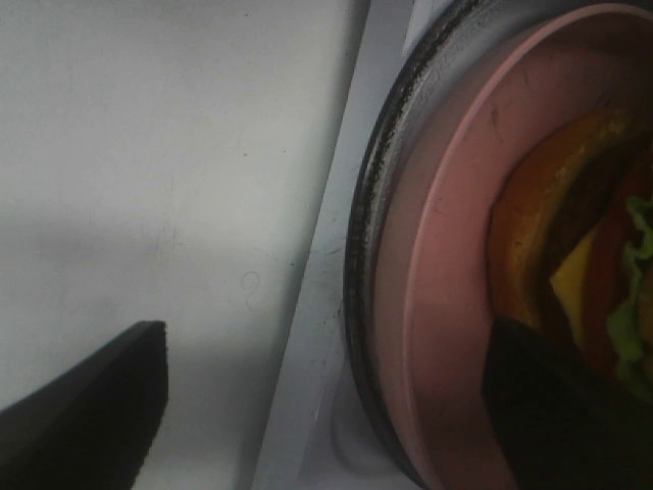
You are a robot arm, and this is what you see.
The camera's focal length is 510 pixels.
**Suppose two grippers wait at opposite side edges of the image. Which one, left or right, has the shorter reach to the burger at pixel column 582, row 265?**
right

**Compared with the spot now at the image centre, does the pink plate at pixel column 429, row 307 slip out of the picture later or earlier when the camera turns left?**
earlier

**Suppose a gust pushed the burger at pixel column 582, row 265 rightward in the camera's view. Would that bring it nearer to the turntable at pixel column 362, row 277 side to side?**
no

